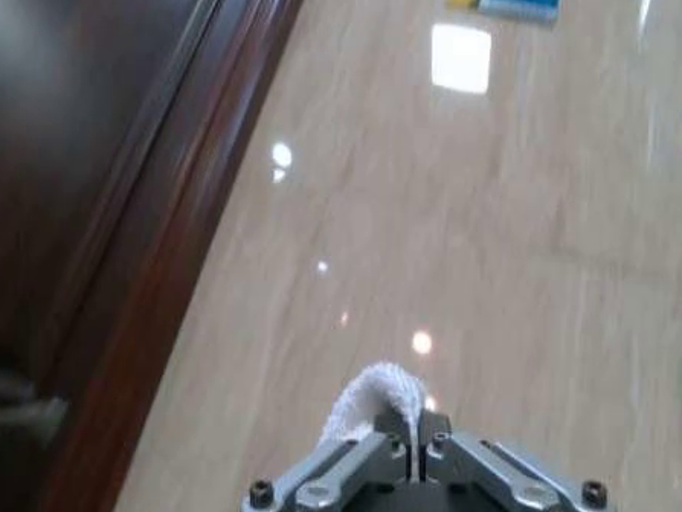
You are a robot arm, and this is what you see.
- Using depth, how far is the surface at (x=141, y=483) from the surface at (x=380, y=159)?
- 343 mm
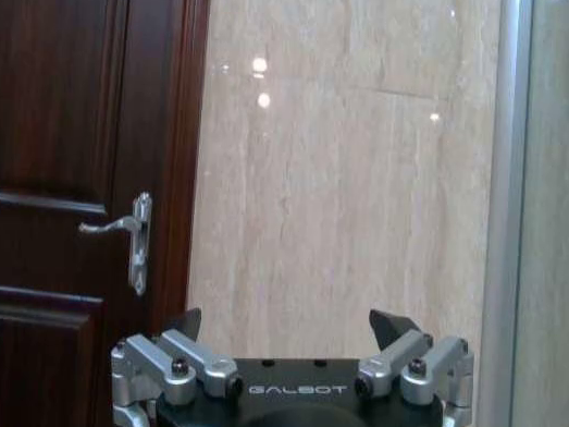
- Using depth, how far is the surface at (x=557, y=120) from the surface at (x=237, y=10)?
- 553 mm
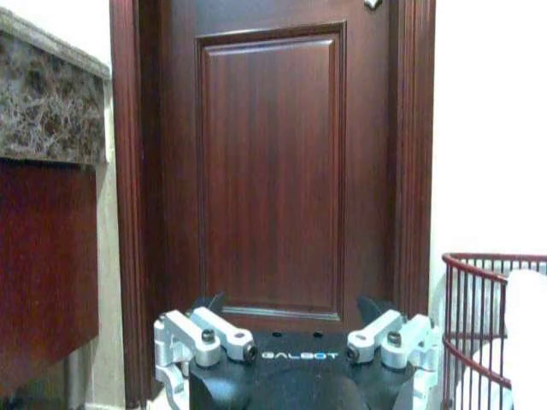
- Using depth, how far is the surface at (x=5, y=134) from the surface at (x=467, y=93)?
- 950 mm
